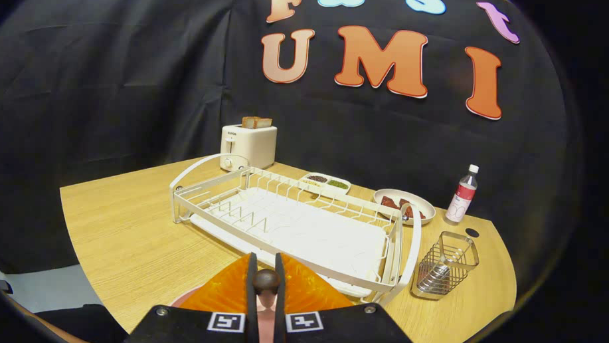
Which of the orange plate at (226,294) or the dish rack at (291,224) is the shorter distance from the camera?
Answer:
the orange plate
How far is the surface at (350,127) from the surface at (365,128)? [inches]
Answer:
2.2 in
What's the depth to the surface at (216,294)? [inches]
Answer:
3.2 in
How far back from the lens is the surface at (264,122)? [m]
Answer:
0.686 m
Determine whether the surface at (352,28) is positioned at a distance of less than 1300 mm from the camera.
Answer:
yes
